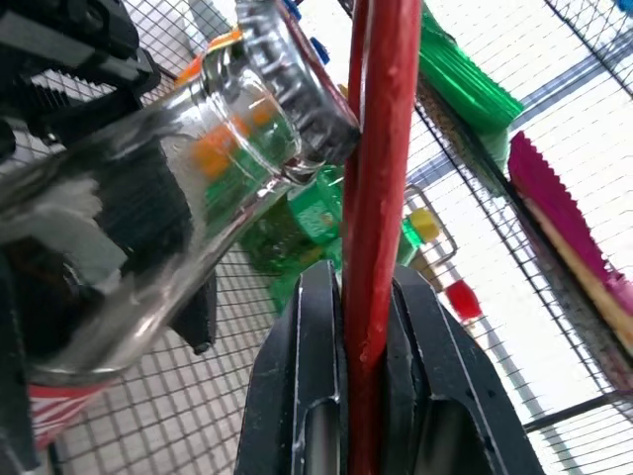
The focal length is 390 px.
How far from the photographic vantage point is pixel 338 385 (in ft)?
0.20

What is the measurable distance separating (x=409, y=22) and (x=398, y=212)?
0.03 metres

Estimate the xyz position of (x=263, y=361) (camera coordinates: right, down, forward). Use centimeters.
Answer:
(-0.8, 2.1, 6.7)

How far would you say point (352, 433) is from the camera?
6.7 centimetres

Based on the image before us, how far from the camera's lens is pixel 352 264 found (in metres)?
0.06

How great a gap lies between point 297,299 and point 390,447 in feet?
0.10

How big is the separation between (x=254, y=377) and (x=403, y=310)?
3.0cm

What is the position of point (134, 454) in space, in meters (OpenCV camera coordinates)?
(-0.092, 0.112, 0.199)

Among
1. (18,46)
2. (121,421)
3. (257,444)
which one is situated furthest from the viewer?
(121,421)

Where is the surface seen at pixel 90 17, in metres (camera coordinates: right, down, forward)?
(-0.070, -0.069, 0.121)

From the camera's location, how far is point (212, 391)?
0.864 ft

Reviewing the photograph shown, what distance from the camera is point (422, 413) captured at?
60 mm

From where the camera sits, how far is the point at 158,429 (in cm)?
21.7

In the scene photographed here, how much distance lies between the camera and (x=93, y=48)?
0.13 meters

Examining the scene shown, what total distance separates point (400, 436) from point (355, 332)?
0.02m

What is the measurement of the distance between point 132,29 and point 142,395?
0.19 meters

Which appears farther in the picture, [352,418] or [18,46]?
[18,46]

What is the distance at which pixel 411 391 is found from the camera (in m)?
0.06

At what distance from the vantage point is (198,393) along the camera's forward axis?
25.3cm

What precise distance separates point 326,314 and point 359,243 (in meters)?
0.02

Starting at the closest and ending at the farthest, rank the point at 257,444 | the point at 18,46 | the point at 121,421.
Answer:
the point at 257,444, the point at 18,46, the point at 121,421

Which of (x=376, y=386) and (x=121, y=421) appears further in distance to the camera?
(x=121, y=421)

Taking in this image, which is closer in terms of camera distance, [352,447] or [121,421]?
[352,447]
